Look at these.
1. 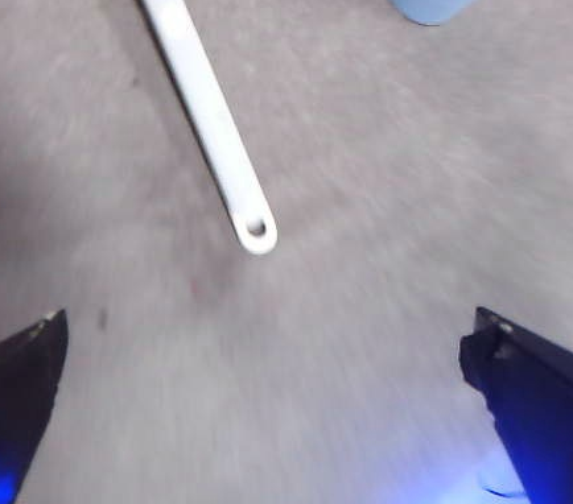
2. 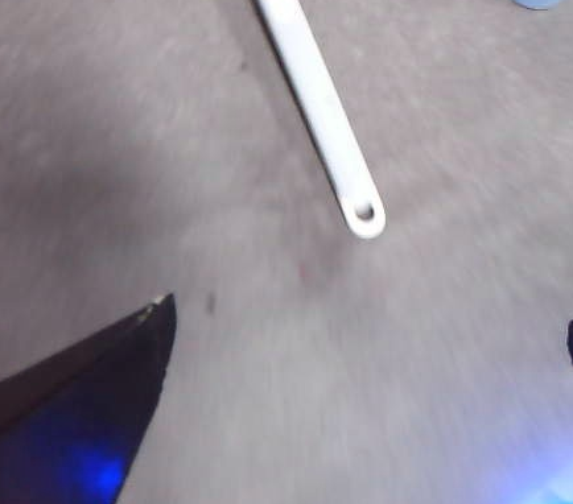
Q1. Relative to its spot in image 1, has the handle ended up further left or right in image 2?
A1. right

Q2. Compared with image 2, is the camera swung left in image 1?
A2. no

